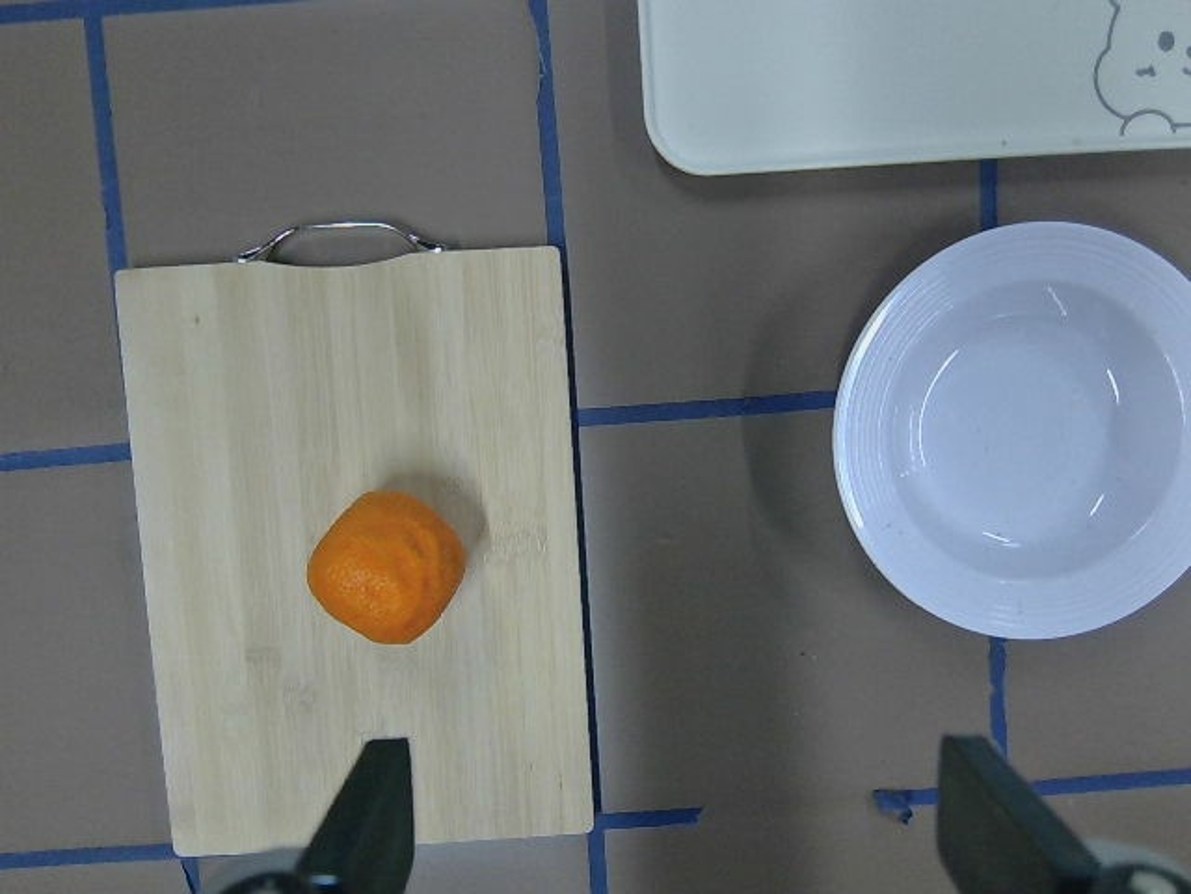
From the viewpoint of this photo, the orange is 43 cm away.
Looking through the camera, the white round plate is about 49 cm away.
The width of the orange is 7 cm.
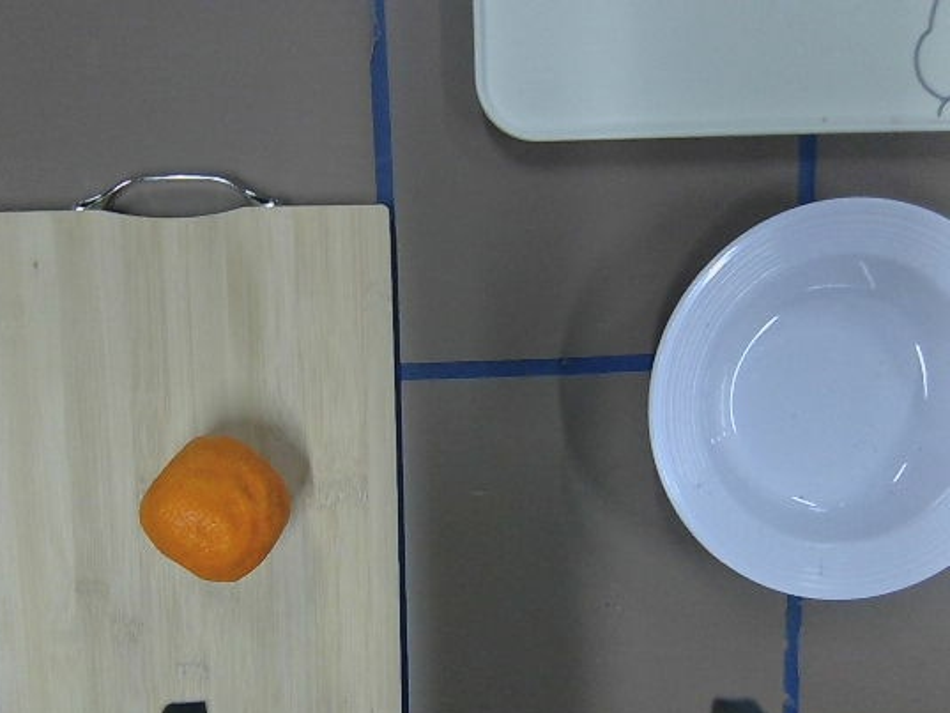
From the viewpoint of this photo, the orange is 41 cm away.
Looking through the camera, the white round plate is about 46 cm away.
